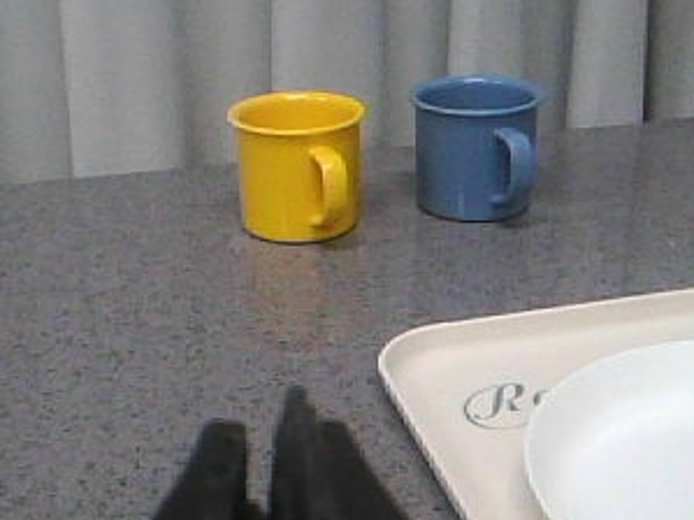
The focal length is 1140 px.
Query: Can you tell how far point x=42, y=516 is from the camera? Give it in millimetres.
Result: 409 mm.
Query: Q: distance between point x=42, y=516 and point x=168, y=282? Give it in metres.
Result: Estimated: 0.207 m.
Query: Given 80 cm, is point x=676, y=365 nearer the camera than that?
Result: Yes
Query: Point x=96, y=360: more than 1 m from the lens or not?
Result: No
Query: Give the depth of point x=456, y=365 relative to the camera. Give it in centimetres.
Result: Estimated at 50.7 cm.
